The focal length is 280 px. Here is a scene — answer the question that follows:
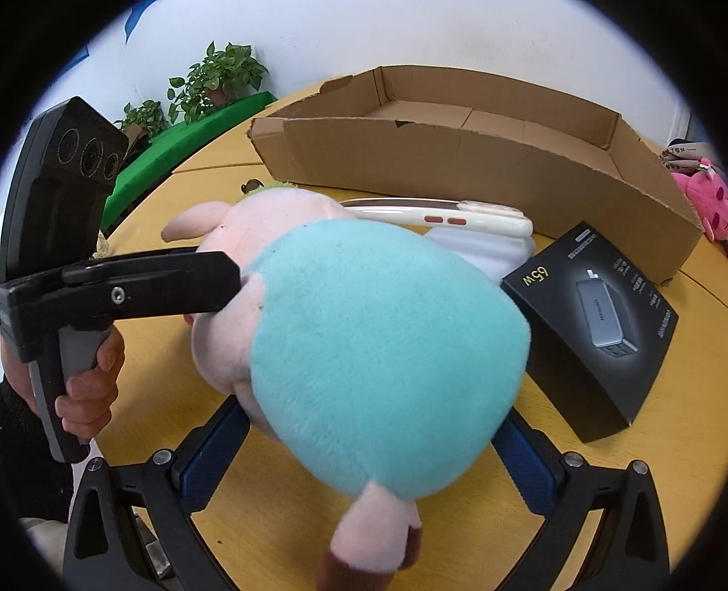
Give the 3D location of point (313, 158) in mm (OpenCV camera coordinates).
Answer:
(-49, -149, 236)

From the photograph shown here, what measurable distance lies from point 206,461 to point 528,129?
0.514 meters

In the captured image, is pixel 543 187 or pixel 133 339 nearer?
pixel 543 187

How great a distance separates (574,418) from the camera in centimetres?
11.4

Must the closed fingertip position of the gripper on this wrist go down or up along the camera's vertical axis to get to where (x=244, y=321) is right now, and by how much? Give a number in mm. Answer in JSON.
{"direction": "up", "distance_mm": 34}

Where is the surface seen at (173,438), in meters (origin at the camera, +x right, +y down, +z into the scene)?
(-0.137, 0.089, 0.150)

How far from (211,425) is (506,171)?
22.7cm

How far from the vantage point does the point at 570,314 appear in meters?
0.112

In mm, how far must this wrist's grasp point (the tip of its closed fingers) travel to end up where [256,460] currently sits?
81

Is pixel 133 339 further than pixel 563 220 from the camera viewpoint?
Yes

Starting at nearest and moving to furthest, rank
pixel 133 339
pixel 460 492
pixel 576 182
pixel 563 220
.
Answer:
pixel 460 492
pixel 576 182
pixel 563 220
pixel 133 339

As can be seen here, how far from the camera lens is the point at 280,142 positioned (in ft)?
0.747

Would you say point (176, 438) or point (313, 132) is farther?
point (313, 132)

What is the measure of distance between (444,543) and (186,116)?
1577 millimetres

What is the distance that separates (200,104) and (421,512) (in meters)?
1.481

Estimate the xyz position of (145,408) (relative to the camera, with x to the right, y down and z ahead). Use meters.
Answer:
(-0.177, 0.077, 0.164)

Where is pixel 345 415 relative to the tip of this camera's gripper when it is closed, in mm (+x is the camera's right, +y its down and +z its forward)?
(-6, -10, -60)

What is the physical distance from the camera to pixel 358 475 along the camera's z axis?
0.065 m

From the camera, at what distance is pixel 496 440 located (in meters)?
0.097

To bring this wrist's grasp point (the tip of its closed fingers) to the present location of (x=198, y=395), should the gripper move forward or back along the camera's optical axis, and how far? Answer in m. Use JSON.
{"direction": "forward", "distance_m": 0.037}

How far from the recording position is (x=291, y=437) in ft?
0.236

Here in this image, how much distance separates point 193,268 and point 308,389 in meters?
0.055

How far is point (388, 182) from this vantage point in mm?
227

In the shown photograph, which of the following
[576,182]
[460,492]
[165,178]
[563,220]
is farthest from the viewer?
[165,178]

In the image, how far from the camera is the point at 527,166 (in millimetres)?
151

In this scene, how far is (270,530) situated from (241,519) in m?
0.019

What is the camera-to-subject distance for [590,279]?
120 mm
